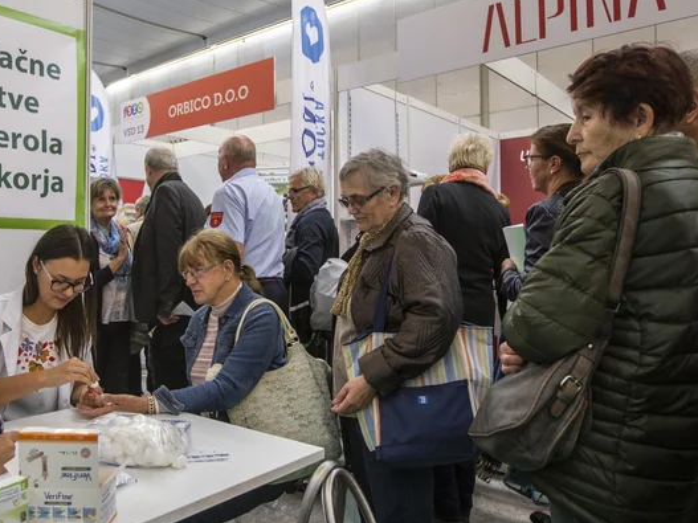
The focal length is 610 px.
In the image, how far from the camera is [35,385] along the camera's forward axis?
1.69m

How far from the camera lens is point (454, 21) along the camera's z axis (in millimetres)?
3069

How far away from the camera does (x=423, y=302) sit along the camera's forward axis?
1711 mm

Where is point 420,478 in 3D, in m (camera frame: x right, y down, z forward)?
(0.20, 0.63, 1.82)

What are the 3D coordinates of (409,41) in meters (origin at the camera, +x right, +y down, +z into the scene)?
(0.32, -1.16, 3.25)

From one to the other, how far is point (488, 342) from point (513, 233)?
1.90ft

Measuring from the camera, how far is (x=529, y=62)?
29.6 feet

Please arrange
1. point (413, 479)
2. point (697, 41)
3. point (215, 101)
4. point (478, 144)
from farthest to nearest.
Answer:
point (697, 41) → point (215, 101) → point (478, 144) → point (413, 479)

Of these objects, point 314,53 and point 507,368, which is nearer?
point 507,368

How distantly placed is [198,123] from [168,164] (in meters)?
2.17

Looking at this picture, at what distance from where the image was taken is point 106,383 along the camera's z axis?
122 inches

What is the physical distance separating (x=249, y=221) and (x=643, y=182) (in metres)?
2.21

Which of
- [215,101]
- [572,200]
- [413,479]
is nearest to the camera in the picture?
[572,200]

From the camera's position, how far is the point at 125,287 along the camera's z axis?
10.4ft

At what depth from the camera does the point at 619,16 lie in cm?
262

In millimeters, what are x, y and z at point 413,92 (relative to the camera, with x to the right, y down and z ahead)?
(1013, -2692, 9804)

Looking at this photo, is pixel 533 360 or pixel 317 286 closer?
pixel 533 360

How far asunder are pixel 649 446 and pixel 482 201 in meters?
1.78

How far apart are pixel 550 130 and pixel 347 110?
2.33m

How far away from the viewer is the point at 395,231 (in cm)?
183

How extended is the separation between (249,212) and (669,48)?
7.01 feet

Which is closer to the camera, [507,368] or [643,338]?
[643,338]

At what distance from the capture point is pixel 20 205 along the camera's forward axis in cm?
212
